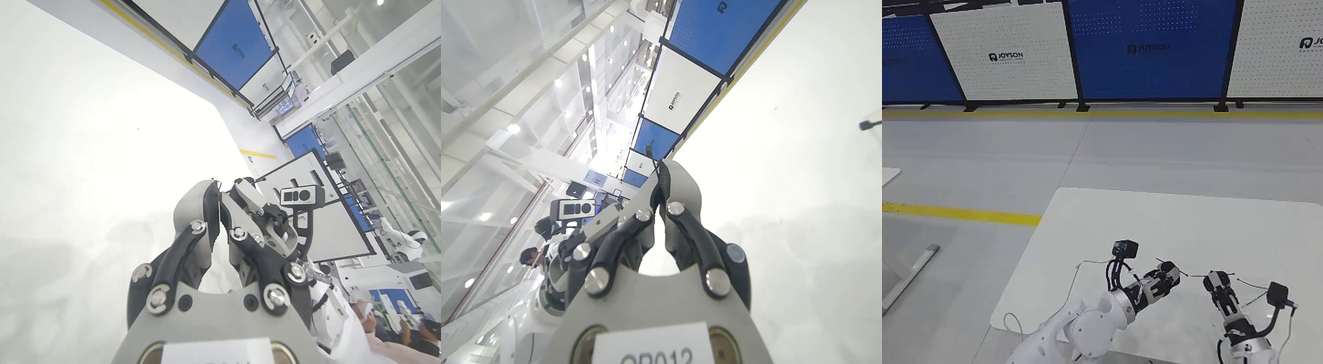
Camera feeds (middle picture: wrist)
| depth of the spot at pixel (x=794, y=340) | 0.12 metres. |
| camera-to-spot at pixel (x=847, y=270) distance | 0.11 metres. |
| the spot at pixel (x=528, y=41) vs the spot at pixel (x=651, y=102) depth delta | 1.34 metres. |
| depth of the spot at pixel (x=502, y=130) | 4.14 metres. |
| the spot at pixel (x=651, y=102)–the spot at pixel (x=528, y=41) distance | 4.53 metres. |
| direct distance the spot at pixel (x=502, y=130)–the spot at pixel (x=537, y=36) | 2.89 metres. |
| the spot at pixel (x=542, y=103) z distance from camera | 5.22 metres. |
| depth at the spot at pixel (x=537, y=36) | 4.28 metres. |
